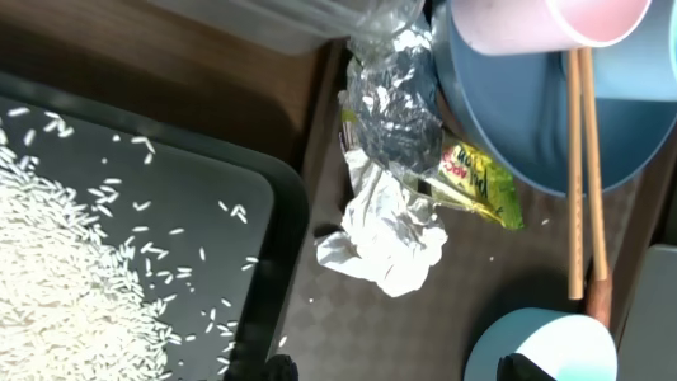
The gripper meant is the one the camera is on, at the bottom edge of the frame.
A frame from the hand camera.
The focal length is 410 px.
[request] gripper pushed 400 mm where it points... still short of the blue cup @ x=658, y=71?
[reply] no
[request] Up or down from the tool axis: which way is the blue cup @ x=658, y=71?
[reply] up
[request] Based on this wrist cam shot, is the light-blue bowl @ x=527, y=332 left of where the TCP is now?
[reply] no
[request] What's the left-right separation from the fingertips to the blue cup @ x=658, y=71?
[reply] right: 0.144 m
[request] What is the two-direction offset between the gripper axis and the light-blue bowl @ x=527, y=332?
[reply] right: 0.087 m, down: 0.105 m
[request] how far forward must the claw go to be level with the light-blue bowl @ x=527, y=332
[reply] 0.140 m
